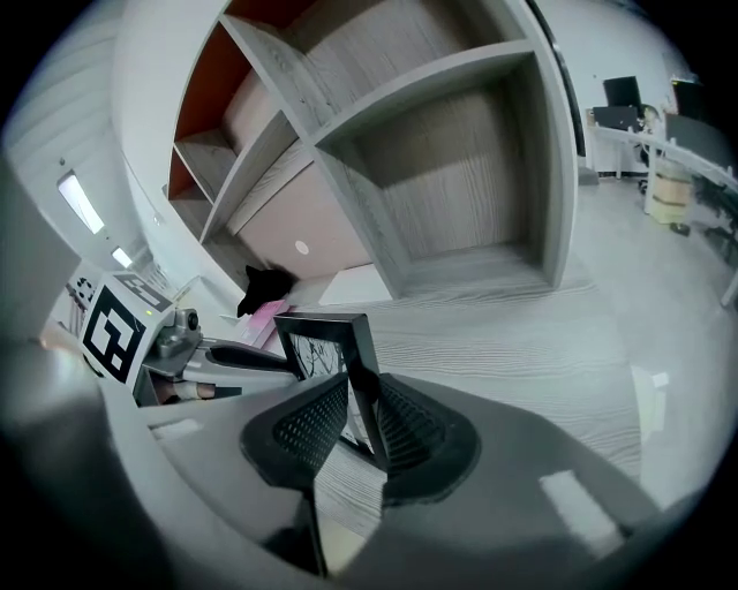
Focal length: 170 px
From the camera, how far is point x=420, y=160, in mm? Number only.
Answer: 240
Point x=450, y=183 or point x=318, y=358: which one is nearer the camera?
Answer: point x=318, y=358
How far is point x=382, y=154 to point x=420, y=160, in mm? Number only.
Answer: 65
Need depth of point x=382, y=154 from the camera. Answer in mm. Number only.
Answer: 251
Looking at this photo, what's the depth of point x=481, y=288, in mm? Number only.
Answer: 238
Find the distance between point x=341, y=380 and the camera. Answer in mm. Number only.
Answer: 98
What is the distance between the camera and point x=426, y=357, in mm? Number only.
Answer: 207
